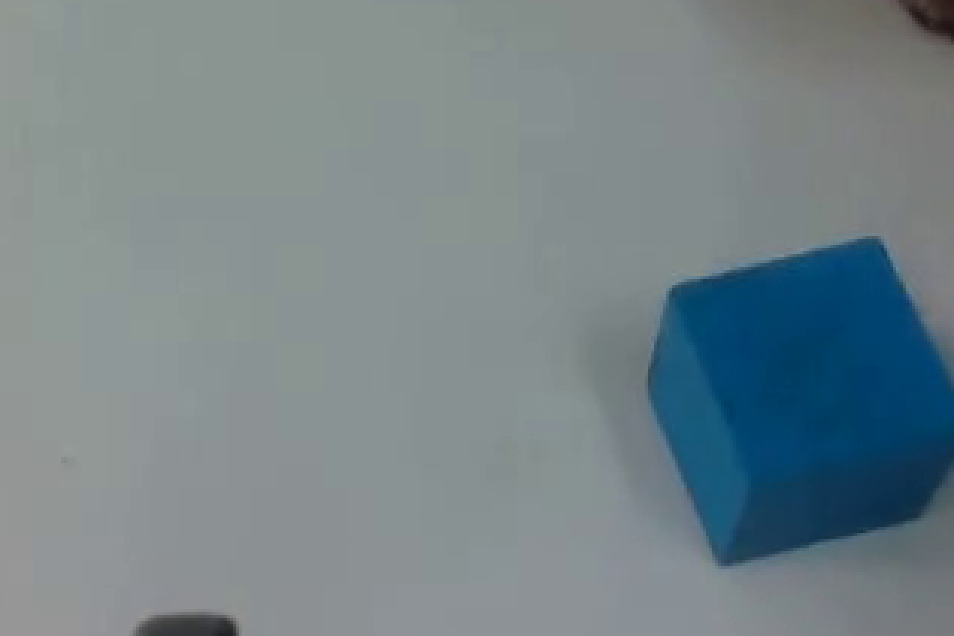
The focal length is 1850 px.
Exceeds 100 mm in width: the blue cube @ x=810, y=398?
a. Yes
b. No
b
